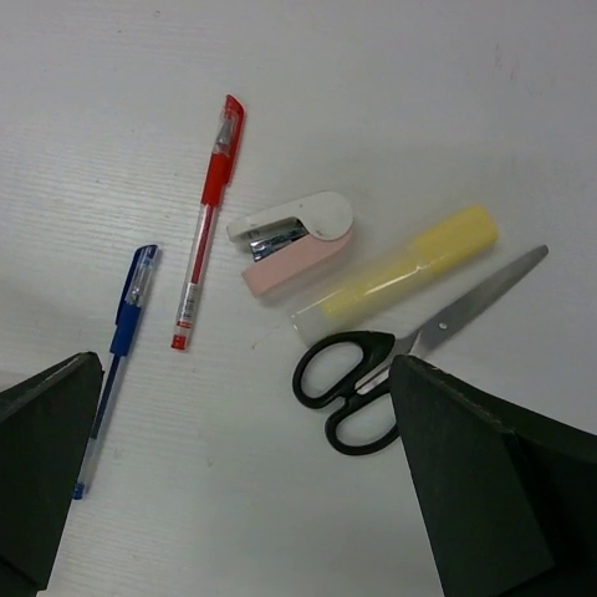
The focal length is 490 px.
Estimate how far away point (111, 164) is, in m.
0.29
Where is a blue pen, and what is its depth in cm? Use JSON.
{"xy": [137, 285], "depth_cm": 27.6}
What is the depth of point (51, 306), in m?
0.29
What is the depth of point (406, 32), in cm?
28.1
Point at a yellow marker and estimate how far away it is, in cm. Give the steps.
Location: (460, 236)
Opposite edges: (299, 331), (490, 218)
Size in pixels = sqrt((490 - 299)^2 + (331 - 218)^2) = 222 px
Physical size: about 11.5 cm
Depth = focal length * physical size / size in pixels = 490 * 11.5 / 222 = 25.4 cm
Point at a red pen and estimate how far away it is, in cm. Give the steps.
Location: (225, 148)
Opposite edges: (175, 349), (237, 102)
Size in pixels = sqrt((237 - 175)^2 + (349 - 102)^2) = 255 px
Physical size: about 14.6 cm
Depth = focal length * physical size / size in pixels = 490 * 14.6 / 255 = 28.1 cm
